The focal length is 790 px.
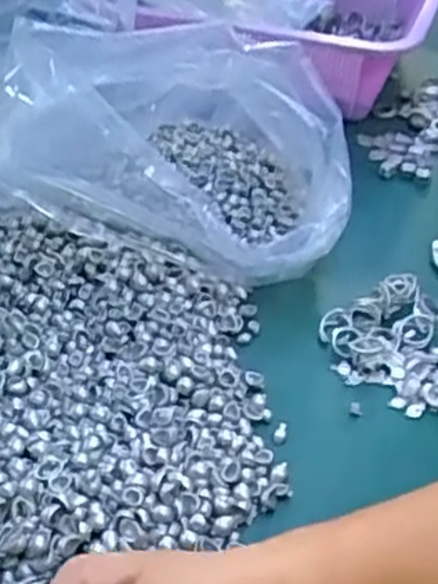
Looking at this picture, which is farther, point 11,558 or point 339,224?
point 339,224

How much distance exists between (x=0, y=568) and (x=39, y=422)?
0.09 metres

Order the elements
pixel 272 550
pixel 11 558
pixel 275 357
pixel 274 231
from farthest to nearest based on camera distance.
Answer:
pixel 274 231
pixel 275 357
pixel 11 558
pixel 272 550

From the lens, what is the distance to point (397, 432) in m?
0.46

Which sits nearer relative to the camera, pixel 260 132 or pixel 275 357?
pixel 275 357

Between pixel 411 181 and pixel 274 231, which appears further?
pixel 411 181

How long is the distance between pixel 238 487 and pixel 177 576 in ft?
0.46

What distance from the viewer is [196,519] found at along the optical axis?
39.0 cm

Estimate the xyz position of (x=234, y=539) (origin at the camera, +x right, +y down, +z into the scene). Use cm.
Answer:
(0.8, 12.5, 39.2)

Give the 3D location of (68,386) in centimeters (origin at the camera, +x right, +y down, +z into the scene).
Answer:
(-8.9, 5.6, 46.0)

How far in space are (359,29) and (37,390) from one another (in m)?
0.50

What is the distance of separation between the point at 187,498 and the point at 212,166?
0.25 m

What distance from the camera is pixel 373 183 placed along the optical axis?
63.0 centimetres

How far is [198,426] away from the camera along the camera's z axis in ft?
1.43

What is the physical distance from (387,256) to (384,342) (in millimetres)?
88

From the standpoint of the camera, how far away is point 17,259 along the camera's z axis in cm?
53.0

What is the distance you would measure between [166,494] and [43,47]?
252 mm

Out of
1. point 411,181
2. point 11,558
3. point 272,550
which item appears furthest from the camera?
point 411,181

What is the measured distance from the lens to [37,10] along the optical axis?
65.6cm

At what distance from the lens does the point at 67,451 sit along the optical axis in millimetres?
416

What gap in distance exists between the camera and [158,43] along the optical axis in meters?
0.52

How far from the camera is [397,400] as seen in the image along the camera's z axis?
471mm

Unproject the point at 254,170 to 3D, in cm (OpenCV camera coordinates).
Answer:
(2.4, -8.3, 57.1)
